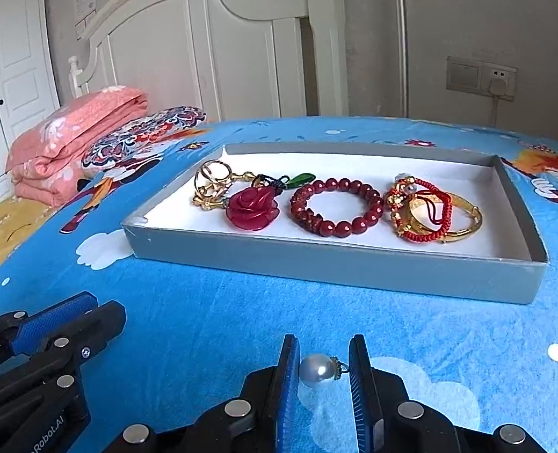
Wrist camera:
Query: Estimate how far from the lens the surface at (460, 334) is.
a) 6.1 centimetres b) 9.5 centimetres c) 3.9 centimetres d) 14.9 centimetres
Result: d) 14.9 centimetres
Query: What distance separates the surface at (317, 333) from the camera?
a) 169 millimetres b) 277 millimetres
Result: a) 169 millimetres
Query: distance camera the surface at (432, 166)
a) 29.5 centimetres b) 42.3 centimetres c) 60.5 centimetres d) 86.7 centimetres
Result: a) 29.5 centimetres
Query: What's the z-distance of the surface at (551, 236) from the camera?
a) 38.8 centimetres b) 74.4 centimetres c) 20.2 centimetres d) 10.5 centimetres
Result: c) 20.2 centimetres
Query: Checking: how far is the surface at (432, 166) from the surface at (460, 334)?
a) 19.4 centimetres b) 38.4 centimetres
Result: a) 19.4 centimetres
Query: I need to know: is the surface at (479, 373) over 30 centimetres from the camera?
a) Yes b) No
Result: b) No
